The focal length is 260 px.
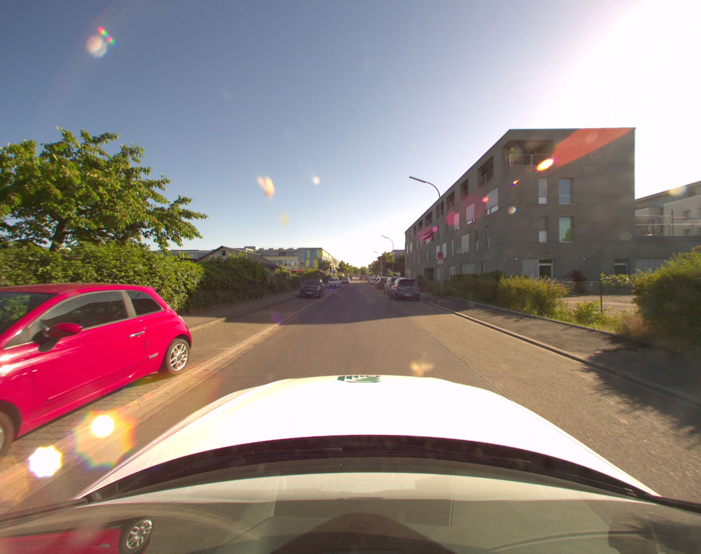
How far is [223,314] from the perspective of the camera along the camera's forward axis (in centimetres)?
920

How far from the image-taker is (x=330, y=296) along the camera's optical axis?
2205 cm

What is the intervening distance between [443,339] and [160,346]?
18.8 feet

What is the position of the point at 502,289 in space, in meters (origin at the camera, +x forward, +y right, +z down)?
(13.17, 7.40, 0.72)

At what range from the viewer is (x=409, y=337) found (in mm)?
6531

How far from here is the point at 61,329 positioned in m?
2.53

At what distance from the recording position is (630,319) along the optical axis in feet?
21.0

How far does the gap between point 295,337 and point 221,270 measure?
25.3ft

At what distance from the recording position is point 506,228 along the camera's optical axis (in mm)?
25574

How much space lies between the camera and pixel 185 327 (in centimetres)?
447

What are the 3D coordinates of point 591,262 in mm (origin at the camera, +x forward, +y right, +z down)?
(24526, 22116, -1163)

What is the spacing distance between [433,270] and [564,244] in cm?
3313

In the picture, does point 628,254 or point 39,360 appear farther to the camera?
point 628,254

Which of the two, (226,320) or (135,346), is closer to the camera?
(135,346)

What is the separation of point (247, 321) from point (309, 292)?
10.7 metres

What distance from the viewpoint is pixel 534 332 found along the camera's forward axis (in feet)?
23.9

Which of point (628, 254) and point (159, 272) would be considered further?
point (628, 254)

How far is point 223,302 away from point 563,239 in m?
29.2

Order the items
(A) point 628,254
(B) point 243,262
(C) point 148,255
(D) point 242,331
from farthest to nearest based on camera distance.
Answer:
1. (A) point 628,254
2. (B) point 243,262
3. (C) point 148,255
4. (D) point 242,331

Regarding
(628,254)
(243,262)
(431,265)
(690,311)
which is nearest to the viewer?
(690,311)

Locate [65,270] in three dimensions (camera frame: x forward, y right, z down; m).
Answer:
(5.64, -6.23, -0.10)

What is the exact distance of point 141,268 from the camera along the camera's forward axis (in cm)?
783

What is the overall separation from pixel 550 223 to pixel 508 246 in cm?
426
